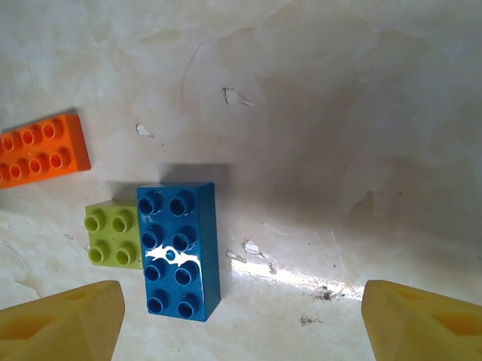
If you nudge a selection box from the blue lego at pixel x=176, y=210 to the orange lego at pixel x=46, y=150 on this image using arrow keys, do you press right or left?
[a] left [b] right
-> [a] left
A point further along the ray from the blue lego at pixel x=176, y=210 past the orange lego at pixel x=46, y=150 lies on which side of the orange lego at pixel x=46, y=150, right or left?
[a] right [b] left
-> [b] left
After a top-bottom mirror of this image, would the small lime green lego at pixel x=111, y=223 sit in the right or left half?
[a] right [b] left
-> [b] left
